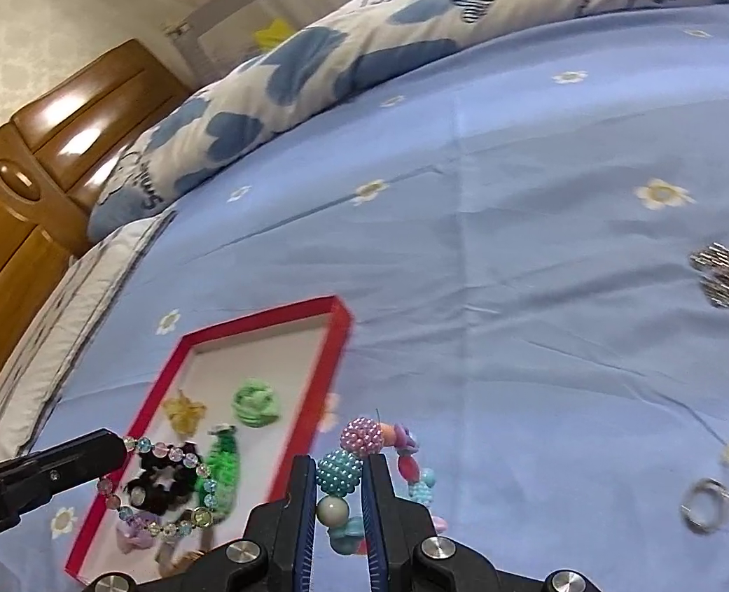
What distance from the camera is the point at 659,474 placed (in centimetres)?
16.3

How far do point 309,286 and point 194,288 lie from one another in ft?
0.78

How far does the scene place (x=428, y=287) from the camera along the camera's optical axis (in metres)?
0.35

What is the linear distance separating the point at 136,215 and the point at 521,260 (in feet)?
3.19

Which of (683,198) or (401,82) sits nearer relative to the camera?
(683,198)

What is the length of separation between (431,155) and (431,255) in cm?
19.1

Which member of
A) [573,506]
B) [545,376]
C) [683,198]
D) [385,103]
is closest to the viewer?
[573,506]

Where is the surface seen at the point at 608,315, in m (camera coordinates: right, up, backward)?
(0.157, -0.007, -0.246)

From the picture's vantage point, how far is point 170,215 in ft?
2.97

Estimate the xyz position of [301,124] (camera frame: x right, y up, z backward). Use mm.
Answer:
(-131, 379, -890)

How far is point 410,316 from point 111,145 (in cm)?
138.7

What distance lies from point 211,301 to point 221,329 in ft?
0.38

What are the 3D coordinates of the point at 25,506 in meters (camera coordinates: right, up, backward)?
(-0.131, -0.077, -0.113)

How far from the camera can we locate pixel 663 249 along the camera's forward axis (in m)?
0.26

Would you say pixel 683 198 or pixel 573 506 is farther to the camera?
pixel 683 198

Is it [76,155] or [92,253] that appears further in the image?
[76,155]

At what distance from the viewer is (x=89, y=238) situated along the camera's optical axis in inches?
39.55

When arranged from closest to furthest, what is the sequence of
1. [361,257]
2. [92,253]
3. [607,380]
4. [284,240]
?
1. [607,380]
2. [361,257]
3. [284,240]
4. [92,253]

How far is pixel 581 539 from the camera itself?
16.1 cm

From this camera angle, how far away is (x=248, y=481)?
0.929 ft

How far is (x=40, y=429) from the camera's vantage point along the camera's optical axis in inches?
21.71

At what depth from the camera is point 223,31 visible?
1.47 meters

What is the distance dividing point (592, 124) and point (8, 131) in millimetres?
1466
